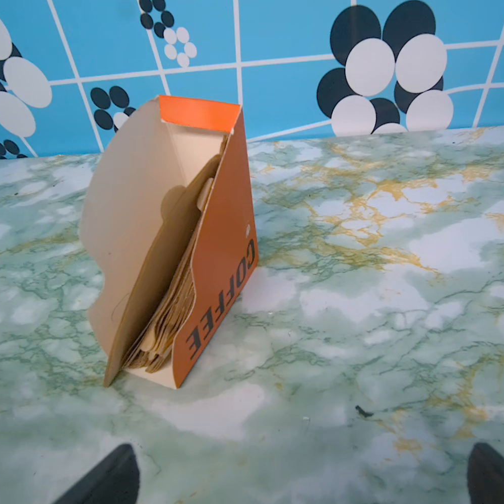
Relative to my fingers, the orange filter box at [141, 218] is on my left.
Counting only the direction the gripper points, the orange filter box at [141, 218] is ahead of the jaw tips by 13 cm.
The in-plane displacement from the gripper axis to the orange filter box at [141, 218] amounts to 9 cm left and 2 cm up.
